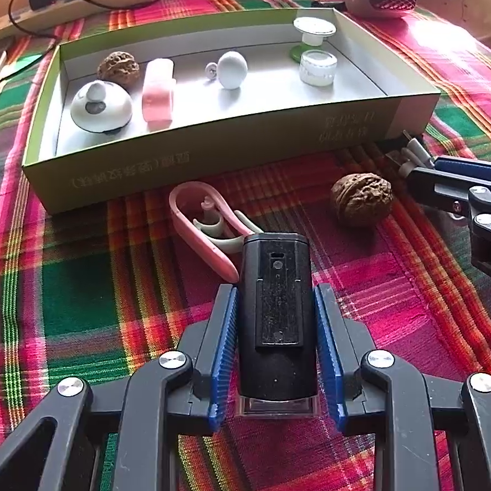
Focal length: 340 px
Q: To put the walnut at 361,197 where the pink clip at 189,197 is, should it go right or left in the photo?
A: left
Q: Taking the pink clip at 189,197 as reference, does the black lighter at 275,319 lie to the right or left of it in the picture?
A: right
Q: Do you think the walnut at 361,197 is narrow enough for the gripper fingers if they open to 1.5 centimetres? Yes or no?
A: No.
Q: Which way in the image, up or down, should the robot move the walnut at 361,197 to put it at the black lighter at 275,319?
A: down
